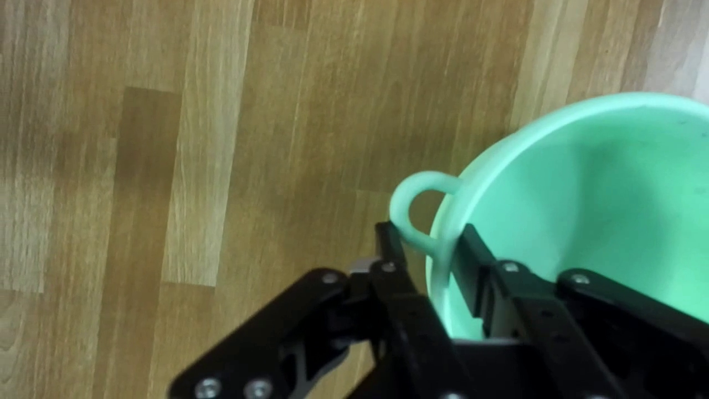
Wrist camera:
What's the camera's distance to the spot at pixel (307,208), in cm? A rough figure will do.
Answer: Close to 21 centimetres.
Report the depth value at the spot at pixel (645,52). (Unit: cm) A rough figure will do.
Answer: 22 centimetres.
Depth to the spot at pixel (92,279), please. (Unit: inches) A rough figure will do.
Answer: It's about 8 inches away.
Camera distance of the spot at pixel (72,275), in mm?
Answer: The camera is 203 millimetres from the spot at pixel (72,275).
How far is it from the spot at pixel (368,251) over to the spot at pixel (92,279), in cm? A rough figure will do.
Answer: 14 centimetres or so.
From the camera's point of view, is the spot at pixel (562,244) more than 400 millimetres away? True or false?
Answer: False
